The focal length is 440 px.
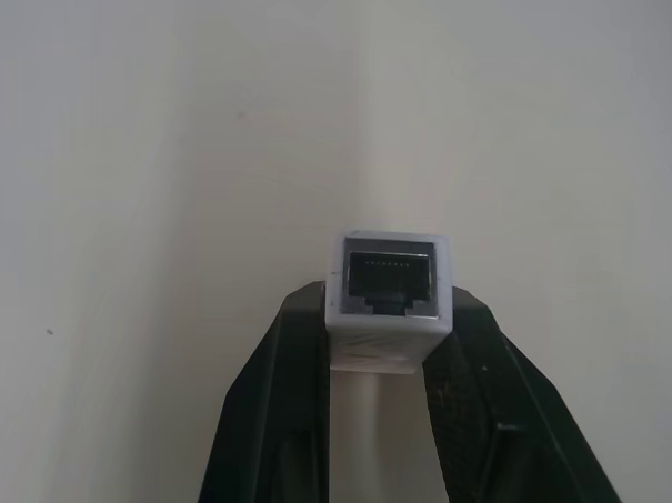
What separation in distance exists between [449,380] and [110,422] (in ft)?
0.23

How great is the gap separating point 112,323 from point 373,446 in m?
0.06

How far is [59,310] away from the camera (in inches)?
3.94

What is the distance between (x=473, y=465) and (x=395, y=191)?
2.84 inches

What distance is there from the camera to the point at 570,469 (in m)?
0.06

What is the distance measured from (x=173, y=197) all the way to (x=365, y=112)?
5.8 centimetres

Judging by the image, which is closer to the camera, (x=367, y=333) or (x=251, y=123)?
(x=367, y=333)

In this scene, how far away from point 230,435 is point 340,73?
105mm

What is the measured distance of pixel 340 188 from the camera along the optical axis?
0.12 metres

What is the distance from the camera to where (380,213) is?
0.12 meters

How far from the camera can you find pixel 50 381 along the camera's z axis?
95mm

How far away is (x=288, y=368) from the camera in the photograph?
6.6cm

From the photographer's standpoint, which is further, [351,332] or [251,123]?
[251,123]

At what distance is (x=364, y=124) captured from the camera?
0.12 metres

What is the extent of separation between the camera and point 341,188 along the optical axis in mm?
117

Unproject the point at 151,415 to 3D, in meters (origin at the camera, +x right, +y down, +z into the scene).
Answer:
(-0.039, 0.035, 0.092)

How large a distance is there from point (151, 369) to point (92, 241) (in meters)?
0.04

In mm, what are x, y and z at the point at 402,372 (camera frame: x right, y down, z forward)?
(14, 26, 93)

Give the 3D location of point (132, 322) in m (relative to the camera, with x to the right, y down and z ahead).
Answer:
(-0.047, 0.016, 0.100)

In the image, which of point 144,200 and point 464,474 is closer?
point 464,474

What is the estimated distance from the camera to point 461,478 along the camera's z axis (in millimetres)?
68
